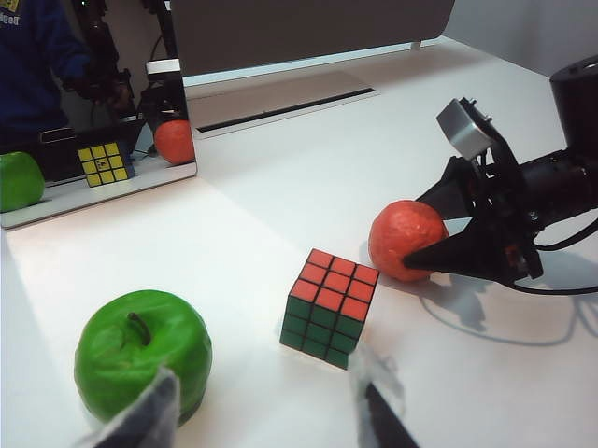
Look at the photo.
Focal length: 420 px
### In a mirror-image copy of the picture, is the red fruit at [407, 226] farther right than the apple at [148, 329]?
no

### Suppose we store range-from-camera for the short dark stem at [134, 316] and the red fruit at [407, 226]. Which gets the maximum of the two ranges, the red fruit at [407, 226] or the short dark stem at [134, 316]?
the red fruit

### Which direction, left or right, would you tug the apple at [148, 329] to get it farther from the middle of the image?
left

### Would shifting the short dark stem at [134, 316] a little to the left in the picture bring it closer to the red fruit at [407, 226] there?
no

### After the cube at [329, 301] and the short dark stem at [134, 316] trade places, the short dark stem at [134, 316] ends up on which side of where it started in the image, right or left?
right

